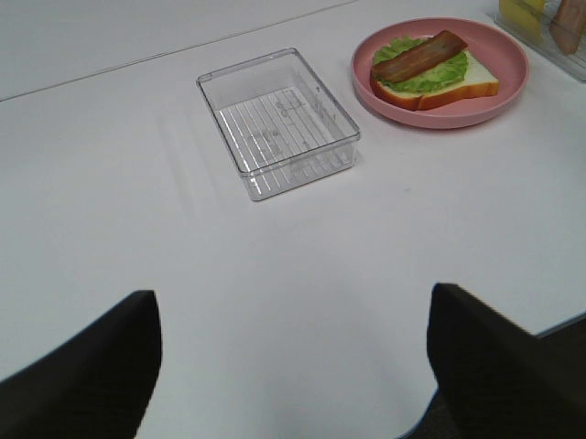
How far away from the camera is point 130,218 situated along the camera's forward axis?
47.9 cm

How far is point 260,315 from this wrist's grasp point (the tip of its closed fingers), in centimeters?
28.0

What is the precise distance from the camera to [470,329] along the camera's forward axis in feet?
0.32

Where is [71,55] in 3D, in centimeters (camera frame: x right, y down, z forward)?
(-34.0, -22.4, 70.8)

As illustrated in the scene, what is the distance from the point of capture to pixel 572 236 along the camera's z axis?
0.41 metres

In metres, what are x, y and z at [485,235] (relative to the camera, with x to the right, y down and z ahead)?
(0.181, 0.034, 0.424)

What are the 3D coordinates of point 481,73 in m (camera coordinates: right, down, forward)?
(0.227, -0.151, 0.545)

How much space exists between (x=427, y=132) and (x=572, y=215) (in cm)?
17.0

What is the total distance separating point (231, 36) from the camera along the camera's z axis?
2.312 ft

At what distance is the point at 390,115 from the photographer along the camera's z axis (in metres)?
0.53

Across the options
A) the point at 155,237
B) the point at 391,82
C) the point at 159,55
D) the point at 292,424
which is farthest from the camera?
the point at 159,55

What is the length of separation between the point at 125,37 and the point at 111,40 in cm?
2.3

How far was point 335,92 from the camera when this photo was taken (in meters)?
0.59

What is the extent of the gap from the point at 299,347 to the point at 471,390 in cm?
28.5

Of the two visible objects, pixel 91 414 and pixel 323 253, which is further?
pixel 323 253

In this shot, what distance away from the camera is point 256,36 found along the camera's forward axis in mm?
697

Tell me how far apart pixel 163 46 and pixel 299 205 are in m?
0.40

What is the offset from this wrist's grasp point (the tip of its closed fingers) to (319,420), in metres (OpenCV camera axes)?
(0.020, 0.130, 0.212)

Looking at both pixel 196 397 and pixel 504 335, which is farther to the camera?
pixel 196 397

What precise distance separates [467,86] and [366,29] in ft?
0.70

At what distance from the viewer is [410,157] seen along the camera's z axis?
1.639 feet

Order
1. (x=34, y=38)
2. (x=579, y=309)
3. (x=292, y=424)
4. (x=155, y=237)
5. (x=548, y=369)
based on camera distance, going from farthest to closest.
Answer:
(x=34, y=38)
(x=155, y=237)
(x=579, y=309)
(x=292, y=424)
(x=548, y=369)

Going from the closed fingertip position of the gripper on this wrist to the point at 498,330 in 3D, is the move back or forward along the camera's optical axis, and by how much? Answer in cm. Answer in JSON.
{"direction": "back", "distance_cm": 2.9}

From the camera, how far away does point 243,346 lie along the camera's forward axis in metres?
0.37

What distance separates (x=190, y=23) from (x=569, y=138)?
0.57m

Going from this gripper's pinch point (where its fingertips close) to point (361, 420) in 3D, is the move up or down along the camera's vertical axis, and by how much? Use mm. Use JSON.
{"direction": "down", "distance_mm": 128}

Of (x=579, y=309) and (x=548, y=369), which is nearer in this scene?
(x=548, y=369)
